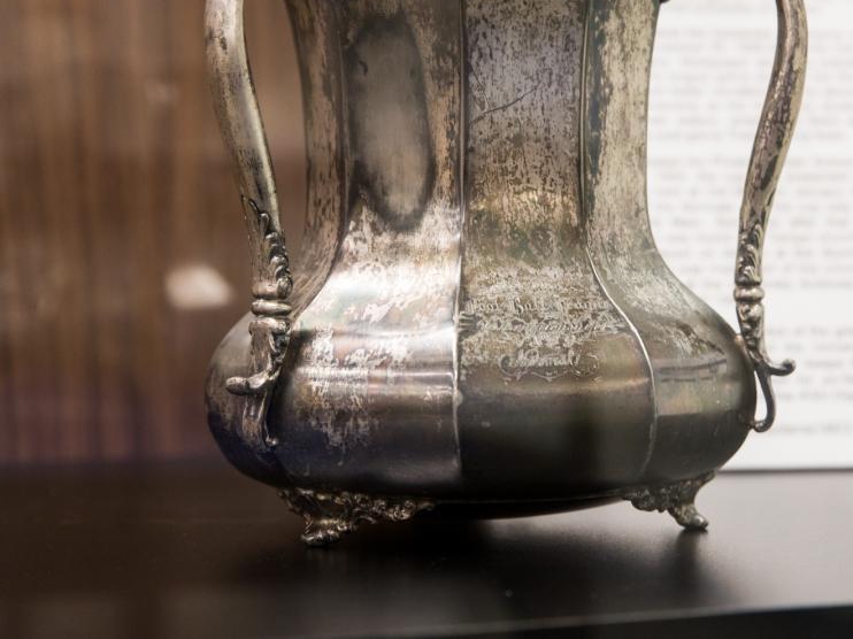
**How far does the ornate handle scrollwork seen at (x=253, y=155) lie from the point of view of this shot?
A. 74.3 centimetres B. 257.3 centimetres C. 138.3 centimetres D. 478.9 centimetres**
A

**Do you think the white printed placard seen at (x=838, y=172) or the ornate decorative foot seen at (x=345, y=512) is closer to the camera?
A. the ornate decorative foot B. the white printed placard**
A

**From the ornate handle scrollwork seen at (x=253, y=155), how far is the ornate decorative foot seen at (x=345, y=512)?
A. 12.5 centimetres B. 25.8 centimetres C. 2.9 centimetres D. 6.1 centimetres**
A

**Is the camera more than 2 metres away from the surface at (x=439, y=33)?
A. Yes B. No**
B

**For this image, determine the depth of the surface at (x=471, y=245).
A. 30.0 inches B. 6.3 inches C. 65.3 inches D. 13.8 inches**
A

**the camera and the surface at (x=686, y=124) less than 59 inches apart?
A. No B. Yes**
B

